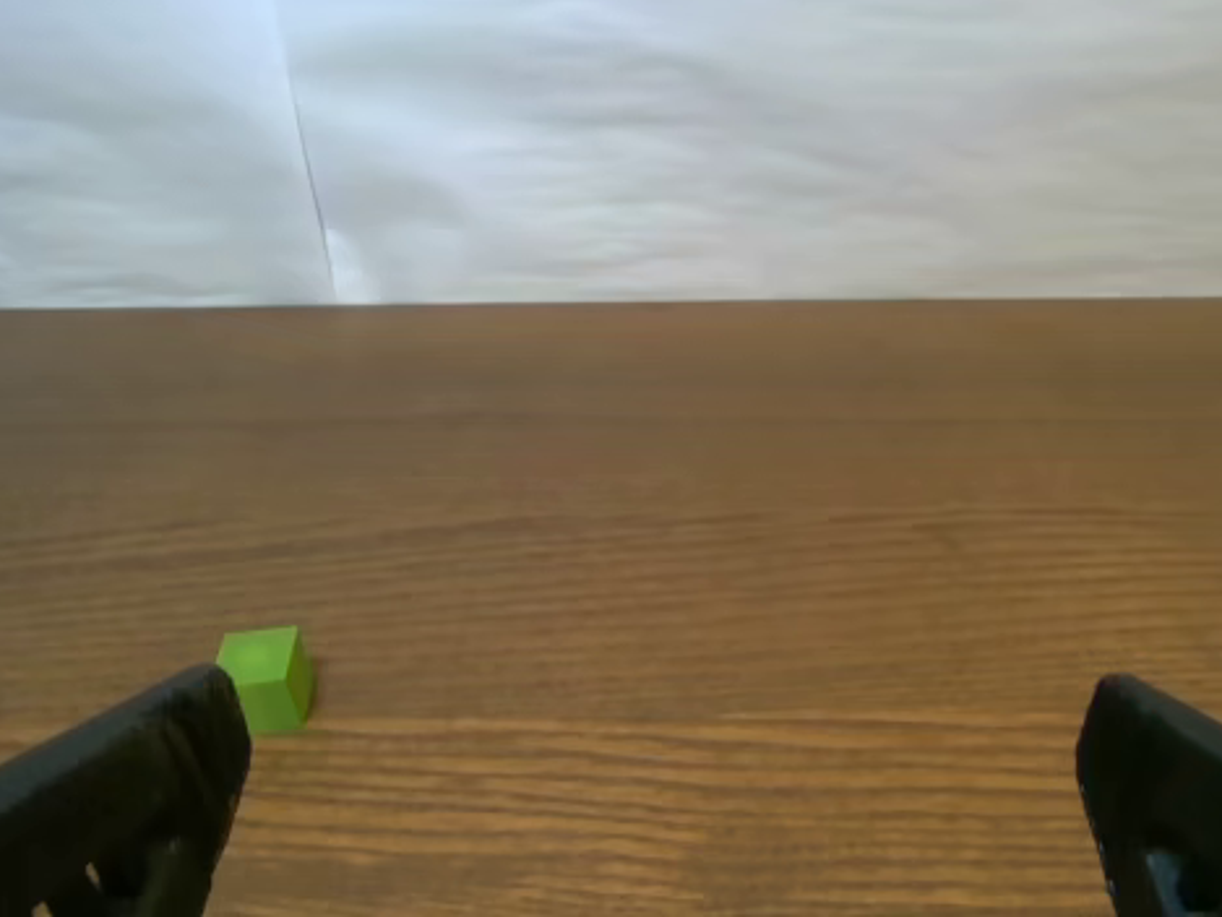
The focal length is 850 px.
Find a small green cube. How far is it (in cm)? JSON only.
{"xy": [267, 681], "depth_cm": 29.3}
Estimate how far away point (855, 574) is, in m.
0.376
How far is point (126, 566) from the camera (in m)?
0.381
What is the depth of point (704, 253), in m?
0.610
